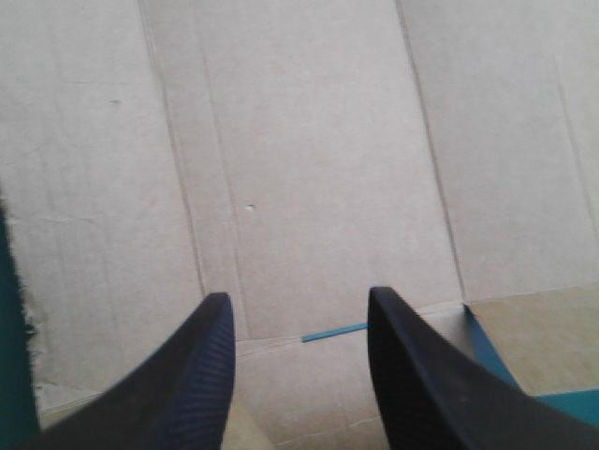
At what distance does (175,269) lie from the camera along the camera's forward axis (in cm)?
29.7

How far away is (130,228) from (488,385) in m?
0.259

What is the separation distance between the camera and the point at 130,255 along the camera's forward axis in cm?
29.2

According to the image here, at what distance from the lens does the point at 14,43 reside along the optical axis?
0.958ft

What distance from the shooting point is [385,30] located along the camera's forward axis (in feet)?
1.125

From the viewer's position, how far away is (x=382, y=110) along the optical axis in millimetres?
336

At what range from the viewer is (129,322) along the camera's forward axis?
0.286m

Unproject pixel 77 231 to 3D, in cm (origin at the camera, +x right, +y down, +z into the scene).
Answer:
(-13.5, 1.8, 28.9)

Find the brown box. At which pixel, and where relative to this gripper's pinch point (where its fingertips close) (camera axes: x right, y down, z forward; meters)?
(309, 142), offset (0.008, -0.074, 0.204)

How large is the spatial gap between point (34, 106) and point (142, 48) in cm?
7.7

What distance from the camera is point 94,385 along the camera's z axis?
28.1 cm

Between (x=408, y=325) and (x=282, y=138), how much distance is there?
239mm

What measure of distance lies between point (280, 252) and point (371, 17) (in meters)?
0.184

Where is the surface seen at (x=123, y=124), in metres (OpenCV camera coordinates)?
(-0.111, -0.050, 0.300)

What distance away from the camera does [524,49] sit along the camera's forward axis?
36.3 cm
